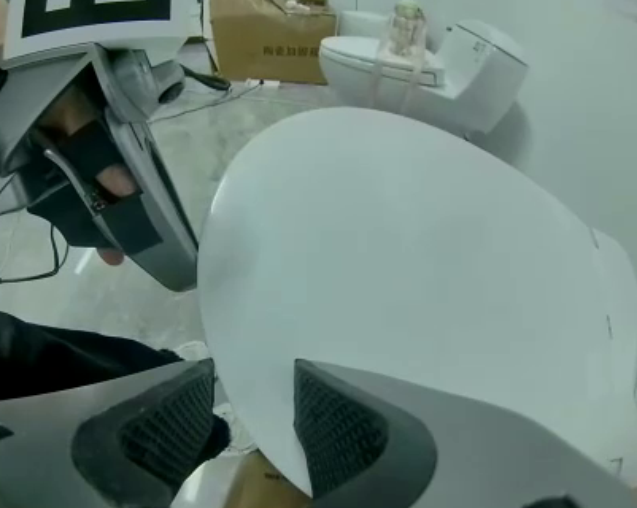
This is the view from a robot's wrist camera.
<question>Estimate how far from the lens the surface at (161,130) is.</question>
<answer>Approximately 99.5 centimetres.</answer>
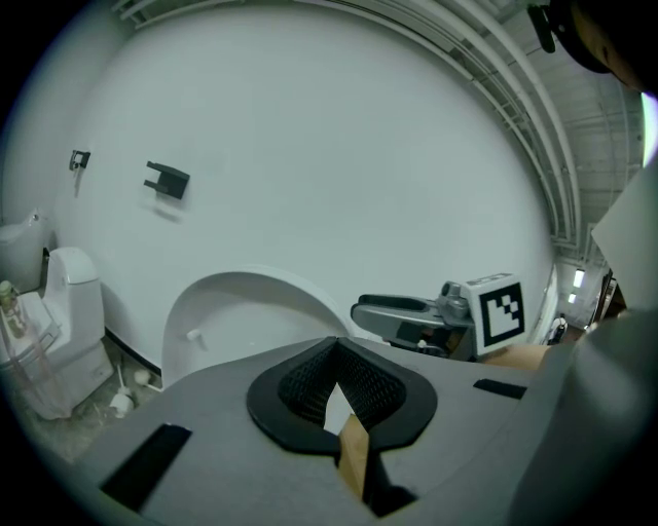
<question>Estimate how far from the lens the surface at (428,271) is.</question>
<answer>Approximately 64.1 centimetres.</answer>
